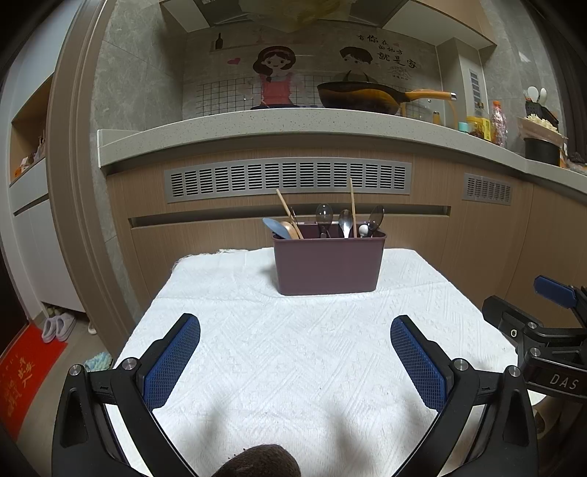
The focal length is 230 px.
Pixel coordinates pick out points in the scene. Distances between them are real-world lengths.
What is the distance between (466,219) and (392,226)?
10.61 inches

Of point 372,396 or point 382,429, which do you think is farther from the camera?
point 372,396

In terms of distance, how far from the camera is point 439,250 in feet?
1.848

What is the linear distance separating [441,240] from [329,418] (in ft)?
1.876

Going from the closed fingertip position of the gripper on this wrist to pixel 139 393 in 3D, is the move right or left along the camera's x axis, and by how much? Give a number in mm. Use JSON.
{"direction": "left", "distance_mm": 51}

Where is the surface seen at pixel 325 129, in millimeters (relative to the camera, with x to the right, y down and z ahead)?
(63, -244, 415)

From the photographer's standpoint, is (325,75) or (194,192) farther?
(325,75)

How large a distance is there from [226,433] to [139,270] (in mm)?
555

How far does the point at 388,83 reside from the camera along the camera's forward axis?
0.832m

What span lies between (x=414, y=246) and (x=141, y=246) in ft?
2.442

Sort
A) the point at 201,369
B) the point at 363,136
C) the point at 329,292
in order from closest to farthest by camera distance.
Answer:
the point at 201,369, the point at 329,292, the point at 363,136

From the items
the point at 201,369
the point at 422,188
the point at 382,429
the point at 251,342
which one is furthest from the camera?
the point at 422,188

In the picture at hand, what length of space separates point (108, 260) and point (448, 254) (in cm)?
97.2

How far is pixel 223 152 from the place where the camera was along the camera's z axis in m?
0.445

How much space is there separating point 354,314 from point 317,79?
40.13 inches

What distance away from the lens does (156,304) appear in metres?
0.349

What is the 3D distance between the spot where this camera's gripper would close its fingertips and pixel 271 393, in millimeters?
150

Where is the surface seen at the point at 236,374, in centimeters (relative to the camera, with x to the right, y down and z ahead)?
(-6.9, 15.1, 23.3)

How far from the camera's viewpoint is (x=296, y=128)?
0.412 meters

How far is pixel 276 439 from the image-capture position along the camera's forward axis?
6.20 inches

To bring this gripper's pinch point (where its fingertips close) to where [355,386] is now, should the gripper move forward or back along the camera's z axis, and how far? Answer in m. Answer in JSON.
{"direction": "forward", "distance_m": 0.083}

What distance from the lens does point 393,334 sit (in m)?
0.105

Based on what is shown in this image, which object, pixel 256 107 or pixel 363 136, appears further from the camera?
pixel 256 107

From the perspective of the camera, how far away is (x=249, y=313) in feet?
1.113

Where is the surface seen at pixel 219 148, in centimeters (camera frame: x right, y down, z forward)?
(-16.3, -21.8, 44.2)

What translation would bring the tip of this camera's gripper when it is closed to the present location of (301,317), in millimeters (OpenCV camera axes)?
(11, 71, 201)

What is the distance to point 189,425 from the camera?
0.160m
